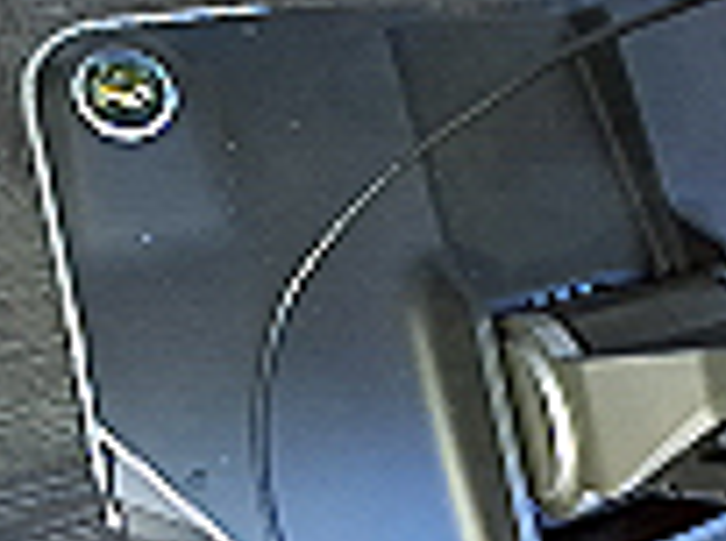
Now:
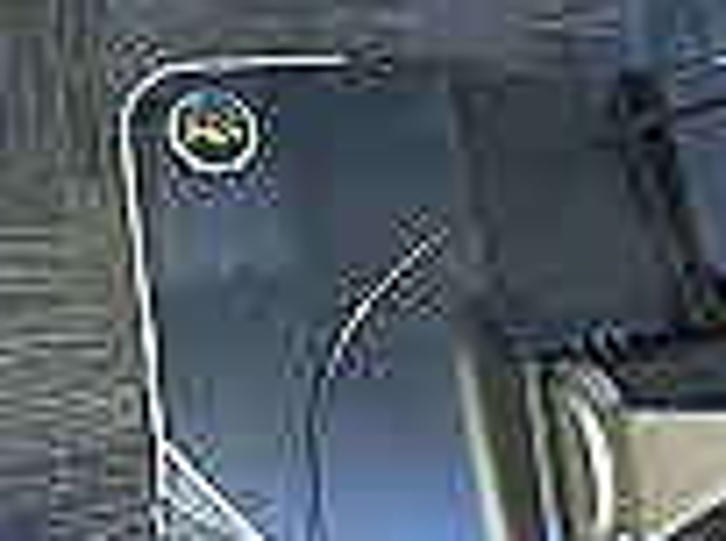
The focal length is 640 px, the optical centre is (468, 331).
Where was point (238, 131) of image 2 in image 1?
[152, 93]
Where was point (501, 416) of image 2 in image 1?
[462, 374]
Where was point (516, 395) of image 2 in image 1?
[471, 354]
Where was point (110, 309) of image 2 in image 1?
[51, 312]
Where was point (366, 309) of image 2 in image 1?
[308, 269]
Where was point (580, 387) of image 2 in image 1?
[536, 342]
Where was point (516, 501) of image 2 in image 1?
[478, 464]
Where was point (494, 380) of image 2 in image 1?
[451, 338]
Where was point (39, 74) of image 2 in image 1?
out of view
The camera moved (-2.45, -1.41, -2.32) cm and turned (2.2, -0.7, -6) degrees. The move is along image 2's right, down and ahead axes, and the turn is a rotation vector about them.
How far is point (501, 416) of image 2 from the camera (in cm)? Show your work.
In image 1: (462, 374)
Lens distortion: small
Corrected for the turn = (462, 374) rotated by (-2.2, 0.7, 6) degrees = (464, 398)
Parallax in x = 464 - 501 = -37 px
Pixels from centre = 464 - 468 = -4 px
Depth = (focal length * move right - pixels from centre * move ahead) / parallax = (640 * (-2.45) - (-4) * (-2.32)) / (-37) = (-1568 - 9.28) / (-37) = -1577.28 / (-37) = 42.6 cm
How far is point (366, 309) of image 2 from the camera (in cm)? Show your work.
In image 1: (308, 269)
Lens distortion: small
Corrected for the turn = (308, 269) rotated by (-2.2, 0.7, 6) degrees = (323, 278)
Parallax in x = 323 - 366 = -43 px
Pixels from centre = 323 - 468 = -145 px
Depth = (focal length * move right - pixels from centre * move ahead) / parallax = (640 * (-2.45) - (-145) * (-2.32)) / (-43) = (-1568 - 336.4) / (-43) = -1904.4 / (-43) = 44.3 cm
